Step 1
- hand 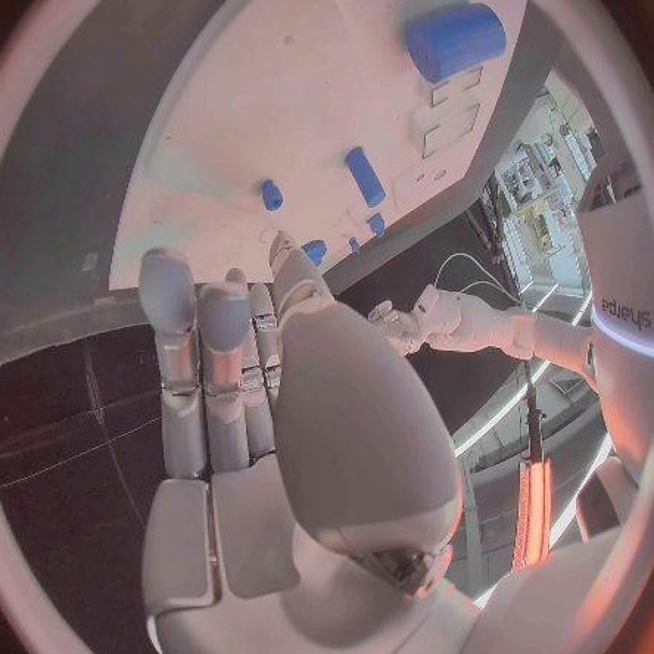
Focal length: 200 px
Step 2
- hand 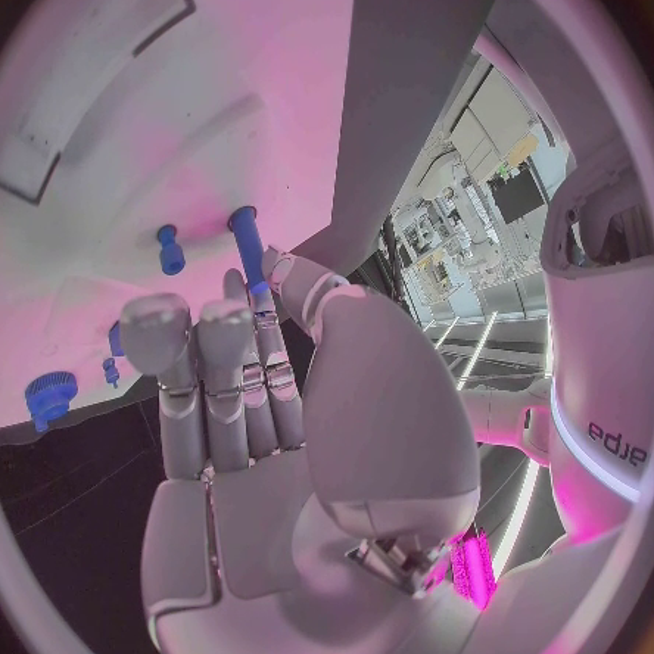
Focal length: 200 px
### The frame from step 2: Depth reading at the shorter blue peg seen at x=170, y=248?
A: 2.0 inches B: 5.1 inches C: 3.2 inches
C

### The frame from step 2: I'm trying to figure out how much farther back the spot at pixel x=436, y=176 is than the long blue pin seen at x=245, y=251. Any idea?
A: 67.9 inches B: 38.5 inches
A

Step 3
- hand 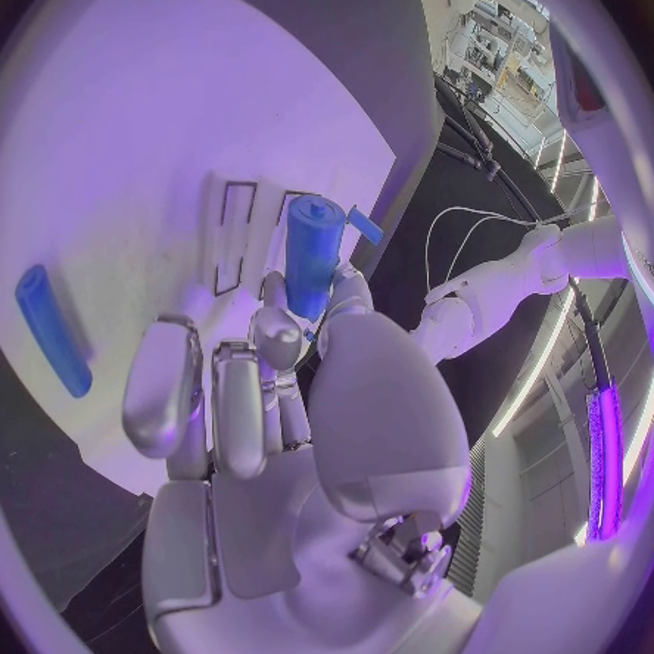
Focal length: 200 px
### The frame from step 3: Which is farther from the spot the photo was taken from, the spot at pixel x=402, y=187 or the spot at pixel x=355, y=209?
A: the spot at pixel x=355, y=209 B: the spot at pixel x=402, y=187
B

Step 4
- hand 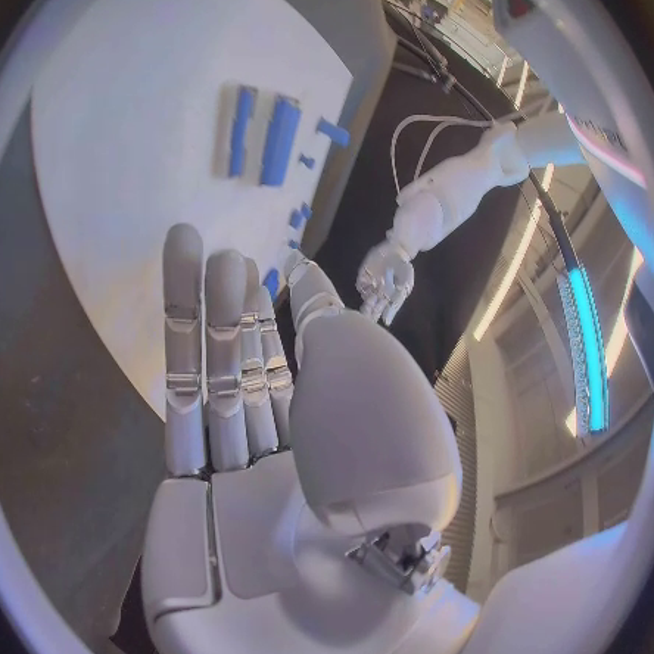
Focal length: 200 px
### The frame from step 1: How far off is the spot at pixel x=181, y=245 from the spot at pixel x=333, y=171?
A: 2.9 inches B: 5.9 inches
B

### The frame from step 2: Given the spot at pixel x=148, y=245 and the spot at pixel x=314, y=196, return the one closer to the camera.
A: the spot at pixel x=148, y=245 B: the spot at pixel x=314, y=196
A

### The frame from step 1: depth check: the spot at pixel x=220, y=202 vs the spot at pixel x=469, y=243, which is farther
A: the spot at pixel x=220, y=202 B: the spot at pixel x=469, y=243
B

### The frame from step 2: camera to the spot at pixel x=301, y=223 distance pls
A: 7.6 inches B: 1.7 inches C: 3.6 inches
A

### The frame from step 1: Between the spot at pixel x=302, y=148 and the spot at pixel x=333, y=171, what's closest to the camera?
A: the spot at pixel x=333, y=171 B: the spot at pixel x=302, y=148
B

